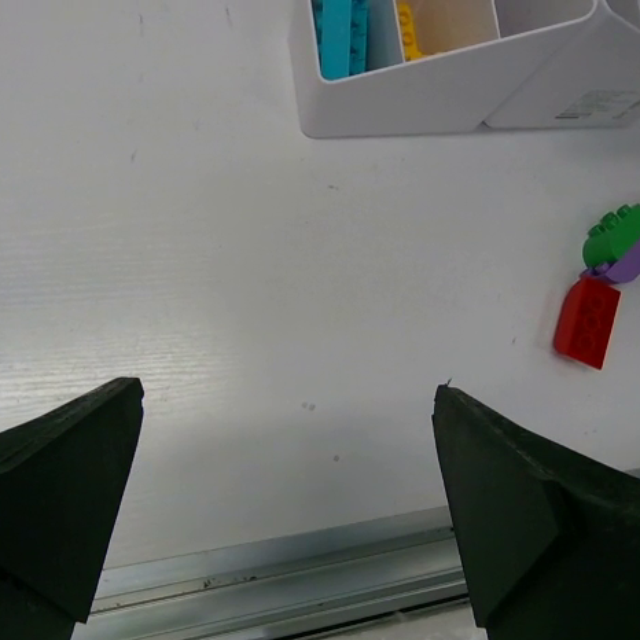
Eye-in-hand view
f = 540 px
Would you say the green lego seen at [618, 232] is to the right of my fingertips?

Yes.

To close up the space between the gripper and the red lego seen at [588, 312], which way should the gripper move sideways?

Right.

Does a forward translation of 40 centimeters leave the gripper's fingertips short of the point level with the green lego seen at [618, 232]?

No.

